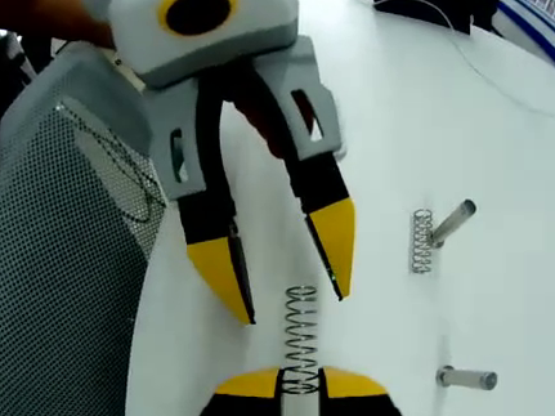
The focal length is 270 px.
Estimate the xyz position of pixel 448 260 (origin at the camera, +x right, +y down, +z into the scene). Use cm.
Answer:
(13.8, 4.0, 18.6)

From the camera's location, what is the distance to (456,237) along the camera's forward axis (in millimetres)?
194

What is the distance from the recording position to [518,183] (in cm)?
21.6

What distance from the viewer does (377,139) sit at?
250 millimetres

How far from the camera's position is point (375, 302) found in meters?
0.177

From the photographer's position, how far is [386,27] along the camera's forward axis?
1.289 ft

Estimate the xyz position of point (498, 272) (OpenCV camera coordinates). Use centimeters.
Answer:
(19.3, 5.1, 17.4)

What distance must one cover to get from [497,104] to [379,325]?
14.45 inches

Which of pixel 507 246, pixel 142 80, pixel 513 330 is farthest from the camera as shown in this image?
pixel 507 246

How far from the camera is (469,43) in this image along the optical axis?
38.7cm

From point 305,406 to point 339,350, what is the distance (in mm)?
46

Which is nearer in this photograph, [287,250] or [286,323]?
[286,323]

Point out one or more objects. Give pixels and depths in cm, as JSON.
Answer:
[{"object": "spring", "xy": [300, 339], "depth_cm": 16.8}, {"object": "bare pin", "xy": [468, 378], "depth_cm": 10.9}]

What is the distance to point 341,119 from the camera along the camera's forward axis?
266mm

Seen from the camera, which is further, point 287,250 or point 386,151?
point 386,151

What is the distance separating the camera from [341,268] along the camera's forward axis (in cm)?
12.0

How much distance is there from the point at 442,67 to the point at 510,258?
30.5cm

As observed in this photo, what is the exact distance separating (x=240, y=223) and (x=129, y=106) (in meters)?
0.150
